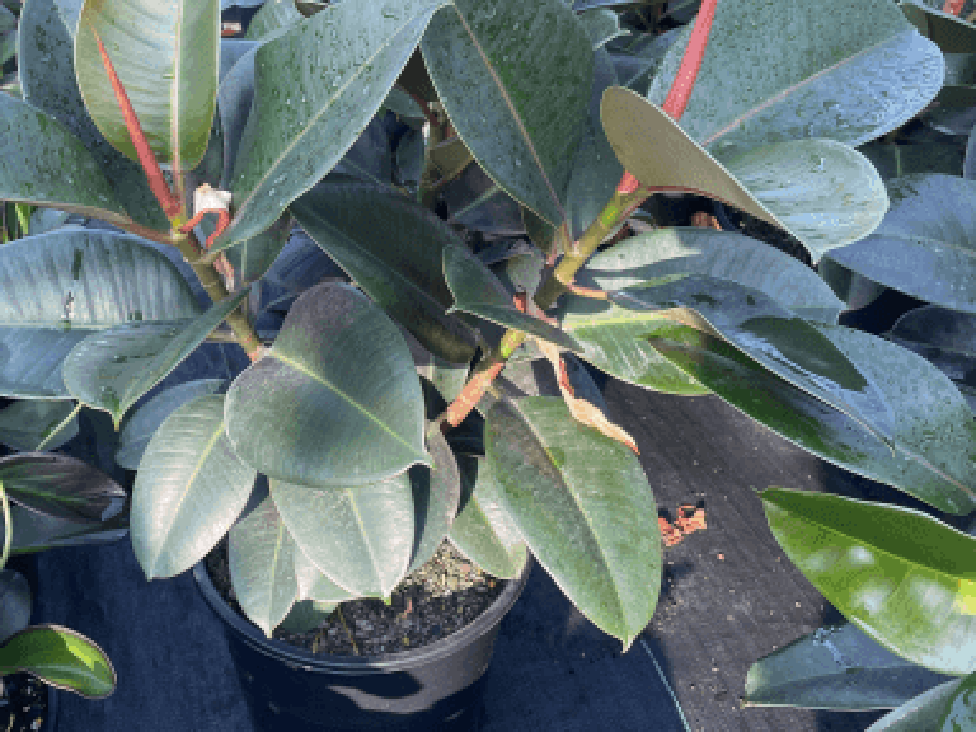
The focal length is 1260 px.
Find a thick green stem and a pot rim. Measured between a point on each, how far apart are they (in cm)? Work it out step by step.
Thick green stem: pixel (547, 296), depth ≈ 66.9 cm
Pot rim: pixel (362, 659), depth ≈ 88.8 cm
Gap across the image ≈ 29.5 cm
Depth gap = 88.8 - 66.9 = 21.9 cm
Distance = √(gap across the image² + depth gap²) = √(29.5² + 21.9²) = 36.7 cm
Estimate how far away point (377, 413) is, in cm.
61.9
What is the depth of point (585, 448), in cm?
75.0
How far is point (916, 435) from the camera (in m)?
0.69
